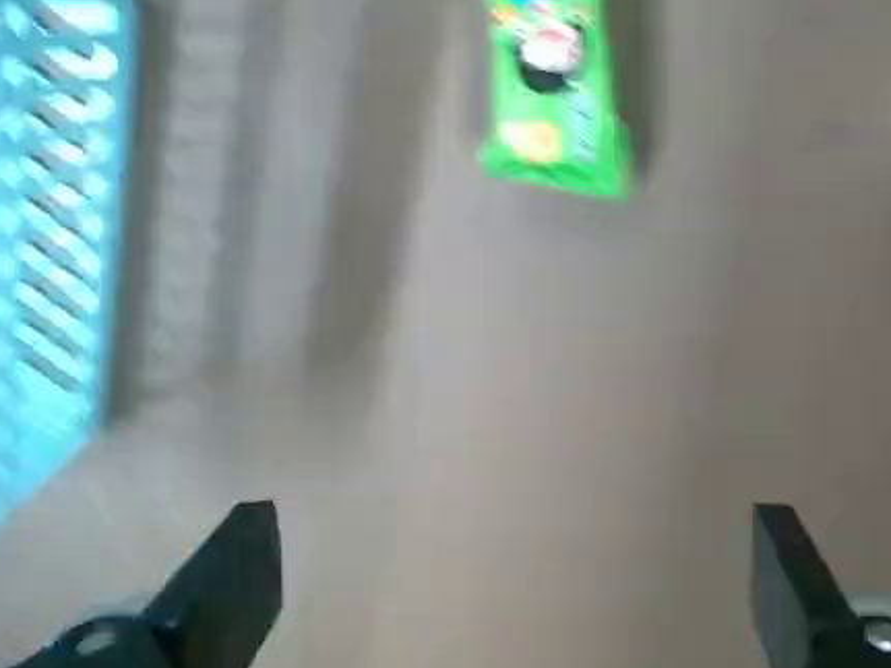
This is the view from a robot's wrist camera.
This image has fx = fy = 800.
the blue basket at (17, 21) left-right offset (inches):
left by 7.6
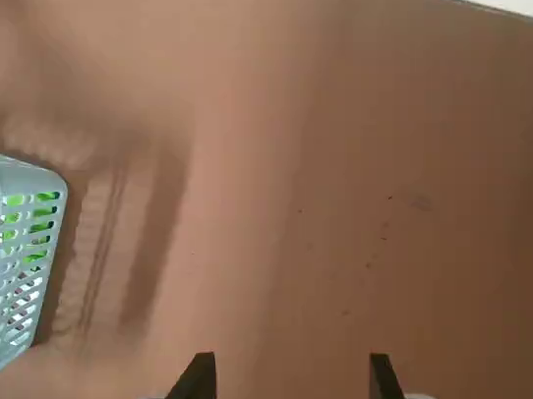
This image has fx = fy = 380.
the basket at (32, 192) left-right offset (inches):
left by 11.7
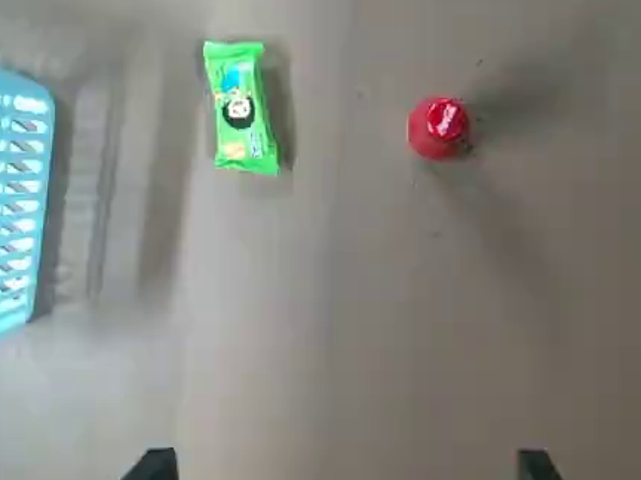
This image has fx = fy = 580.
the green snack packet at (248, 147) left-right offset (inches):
left by 4.7
